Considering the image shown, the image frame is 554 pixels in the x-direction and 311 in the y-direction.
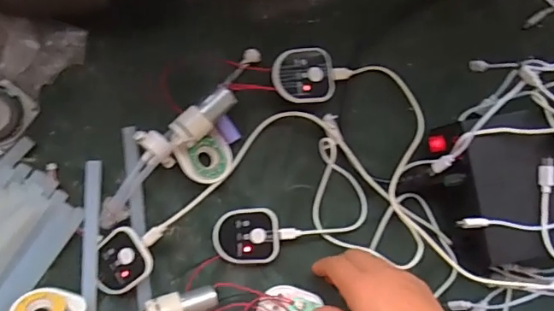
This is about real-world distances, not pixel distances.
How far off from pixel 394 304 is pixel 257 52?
0.255 metres

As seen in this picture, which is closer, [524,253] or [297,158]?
[524,253]

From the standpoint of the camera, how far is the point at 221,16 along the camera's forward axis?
481 millimetres

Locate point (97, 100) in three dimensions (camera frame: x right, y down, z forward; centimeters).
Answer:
(-16.4, -5.0, 46.5)

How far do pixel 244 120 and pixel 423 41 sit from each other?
0.657 ft

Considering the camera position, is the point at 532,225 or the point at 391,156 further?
the point at 391,156

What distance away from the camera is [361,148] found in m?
0.509

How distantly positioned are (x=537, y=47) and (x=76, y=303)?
1.681 feet

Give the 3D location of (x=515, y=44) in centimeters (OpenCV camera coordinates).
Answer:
(24.7, -11.5, 53.3)

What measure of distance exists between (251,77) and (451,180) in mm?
204

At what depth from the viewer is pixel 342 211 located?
0.492 meters

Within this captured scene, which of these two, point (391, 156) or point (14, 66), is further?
point (391, 156)

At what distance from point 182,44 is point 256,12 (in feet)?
0.251

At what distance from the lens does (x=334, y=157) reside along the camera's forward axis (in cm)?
47.5

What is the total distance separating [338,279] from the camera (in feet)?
1.377

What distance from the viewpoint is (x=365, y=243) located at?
19.33 inches

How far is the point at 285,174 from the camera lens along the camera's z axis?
49.2cm

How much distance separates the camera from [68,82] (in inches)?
18.13

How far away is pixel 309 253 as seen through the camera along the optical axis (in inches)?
19.16

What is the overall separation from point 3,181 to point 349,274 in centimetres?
30.4

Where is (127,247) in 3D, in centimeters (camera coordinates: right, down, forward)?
(-13.1, 8.1, 44.6)
